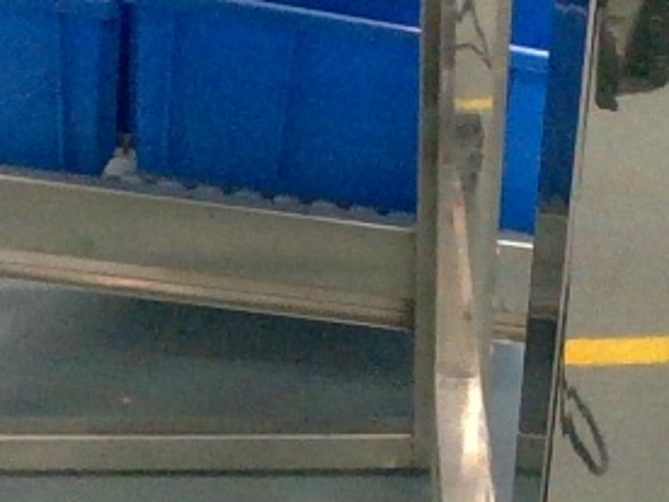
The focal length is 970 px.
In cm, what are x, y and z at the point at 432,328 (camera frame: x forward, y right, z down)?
(79.5, 8.1, 6.4)

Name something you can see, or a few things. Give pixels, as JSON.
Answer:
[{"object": "like post", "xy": [658, 316]}]

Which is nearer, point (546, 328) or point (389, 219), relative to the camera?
point (546, 328)

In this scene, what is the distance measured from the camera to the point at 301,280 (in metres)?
0.906

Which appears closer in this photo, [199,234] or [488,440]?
[488,440]

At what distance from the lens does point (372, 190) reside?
0.924 metres

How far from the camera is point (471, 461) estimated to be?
28.53 inches

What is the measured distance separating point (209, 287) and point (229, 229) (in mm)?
64

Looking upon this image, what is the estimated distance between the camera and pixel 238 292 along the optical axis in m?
0.913

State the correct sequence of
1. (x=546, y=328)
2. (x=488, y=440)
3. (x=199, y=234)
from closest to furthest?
(x=546, y=328) < (x=488, y=440) < (x=199, y=234)

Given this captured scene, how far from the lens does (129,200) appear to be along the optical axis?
86.9 cm

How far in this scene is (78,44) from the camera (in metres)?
0.845

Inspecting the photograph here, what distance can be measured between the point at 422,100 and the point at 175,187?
0.852 ft

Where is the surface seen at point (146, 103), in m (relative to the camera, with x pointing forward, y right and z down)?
(0.873, -0.164, -0.129)

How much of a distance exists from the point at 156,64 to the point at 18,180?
0.157 m

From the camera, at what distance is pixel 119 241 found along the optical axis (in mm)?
893

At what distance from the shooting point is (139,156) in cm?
90.0

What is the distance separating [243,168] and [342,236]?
11.4cm
